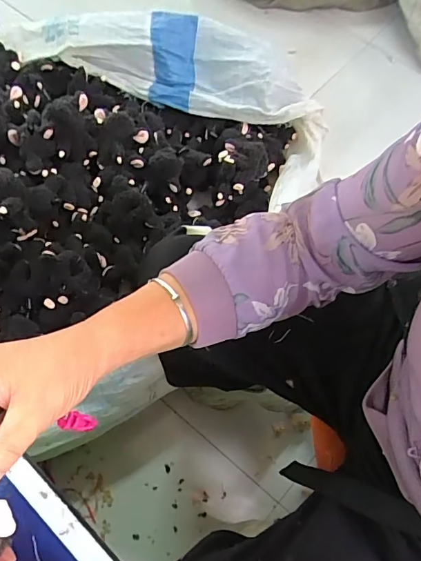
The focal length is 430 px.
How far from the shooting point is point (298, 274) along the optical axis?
1.301 feet

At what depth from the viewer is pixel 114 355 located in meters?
0.317

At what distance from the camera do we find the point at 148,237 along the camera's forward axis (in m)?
0.953

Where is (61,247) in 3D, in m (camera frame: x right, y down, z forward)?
(-0.305, -0.060, 0.900)

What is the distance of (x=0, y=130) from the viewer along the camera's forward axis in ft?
3.070

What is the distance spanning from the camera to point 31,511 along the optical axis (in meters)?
0.322

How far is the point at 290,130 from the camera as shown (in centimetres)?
111.0

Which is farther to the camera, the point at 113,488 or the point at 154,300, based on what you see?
the point at 113,488

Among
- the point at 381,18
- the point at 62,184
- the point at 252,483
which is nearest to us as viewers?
the point at 252,483

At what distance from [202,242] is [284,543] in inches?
12.35

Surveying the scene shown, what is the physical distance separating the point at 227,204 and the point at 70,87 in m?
0.496

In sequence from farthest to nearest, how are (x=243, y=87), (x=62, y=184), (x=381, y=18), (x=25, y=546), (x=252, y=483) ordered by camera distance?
(x=381, y=18) → (x=243, y=87) → (x=62, y=184) → (x=252, y=483) → (x=25, y=546)

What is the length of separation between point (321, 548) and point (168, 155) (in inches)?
31.97

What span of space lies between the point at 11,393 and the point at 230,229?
0.758 ft

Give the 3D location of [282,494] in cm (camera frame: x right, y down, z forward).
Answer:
(14.5, 43.0, 79.5)

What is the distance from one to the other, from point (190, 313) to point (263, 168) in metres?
0.747

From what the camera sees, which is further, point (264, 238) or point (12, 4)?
point (12, 4)

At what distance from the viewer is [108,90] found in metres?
1.139

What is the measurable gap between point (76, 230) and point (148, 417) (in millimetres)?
428

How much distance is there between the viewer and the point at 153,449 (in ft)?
2.795

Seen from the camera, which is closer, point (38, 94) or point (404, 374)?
point (404, 374)

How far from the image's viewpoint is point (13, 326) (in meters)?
0.877

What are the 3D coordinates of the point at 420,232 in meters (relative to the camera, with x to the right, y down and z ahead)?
(0.155, -0.032, 0.324)
